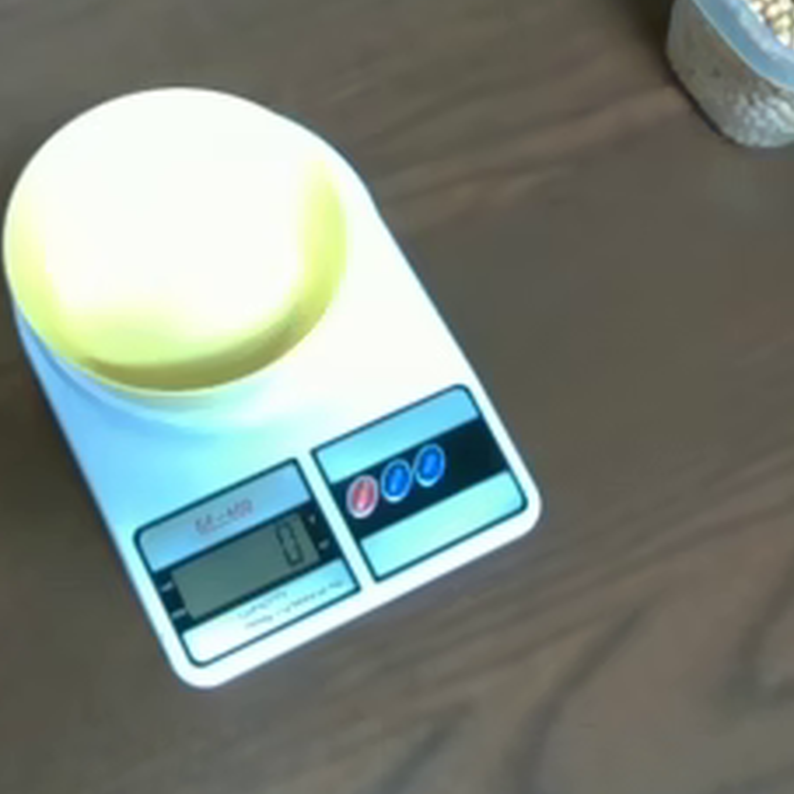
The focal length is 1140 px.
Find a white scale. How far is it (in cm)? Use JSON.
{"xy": [313, 494], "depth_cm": 42.4}
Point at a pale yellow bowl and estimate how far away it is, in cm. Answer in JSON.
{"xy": [180, 208], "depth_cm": 43.5}
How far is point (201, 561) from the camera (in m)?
0.413
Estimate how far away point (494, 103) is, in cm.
51.6
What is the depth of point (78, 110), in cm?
50.4
